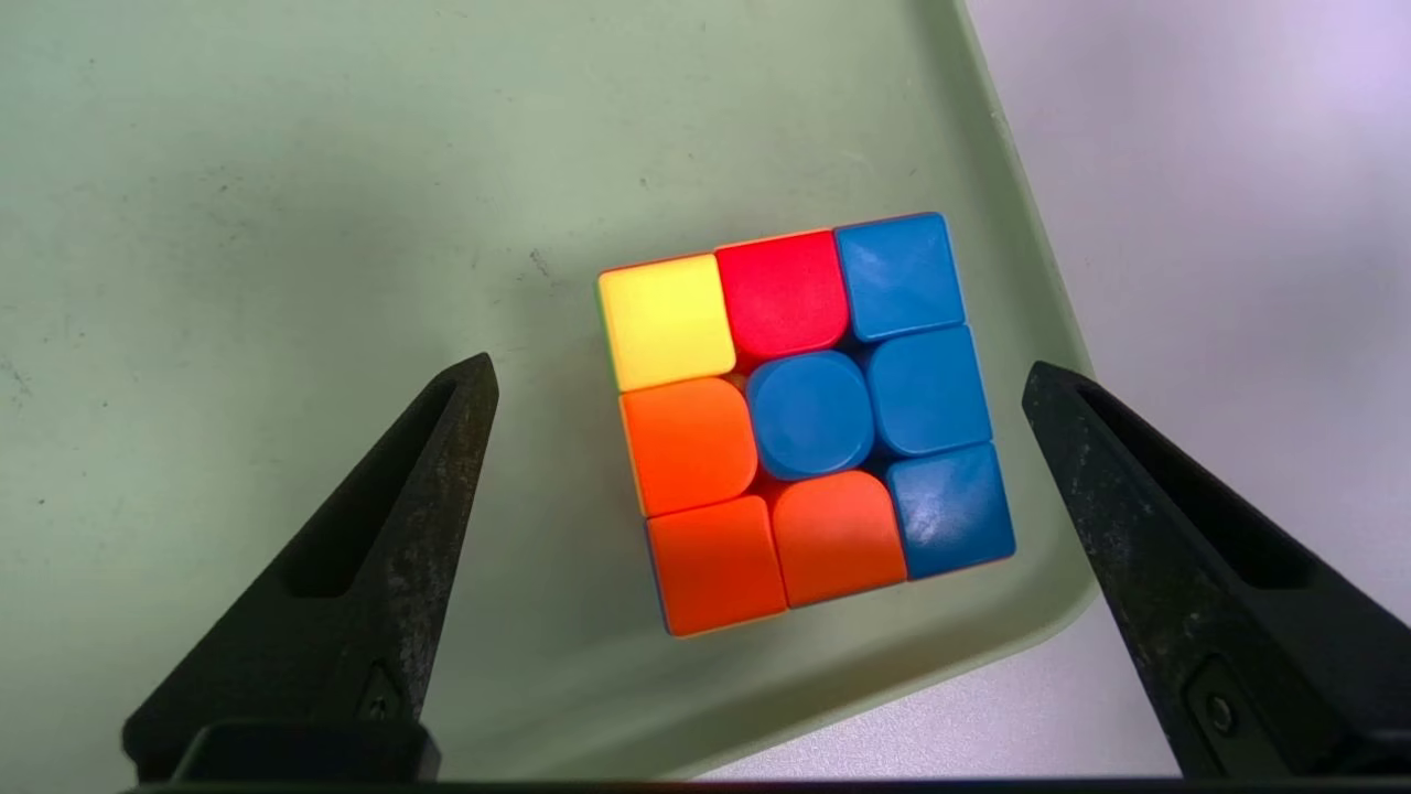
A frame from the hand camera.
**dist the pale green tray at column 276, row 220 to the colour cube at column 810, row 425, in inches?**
That's roughly 5.0 inches.

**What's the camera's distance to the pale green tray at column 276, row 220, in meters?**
It's about 0.155 meters away.

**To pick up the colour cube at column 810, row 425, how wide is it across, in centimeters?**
Close to 5.5 centimeters.

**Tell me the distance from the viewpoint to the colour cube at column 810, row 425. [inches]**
Somewhere near 4.2 inches.

